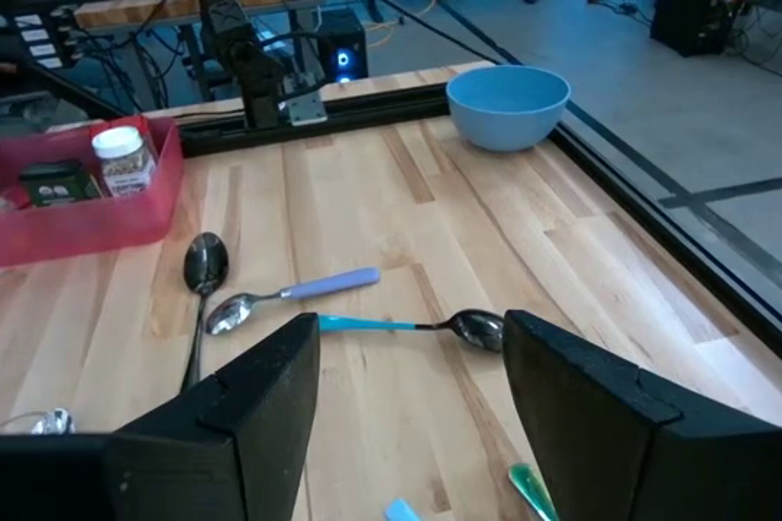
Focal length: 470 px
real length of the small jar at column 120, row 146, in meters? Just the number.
0.068

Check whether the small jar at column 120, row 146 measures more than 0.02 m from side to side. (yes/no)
yes

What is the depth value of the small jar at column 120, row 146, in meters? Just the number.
0.466

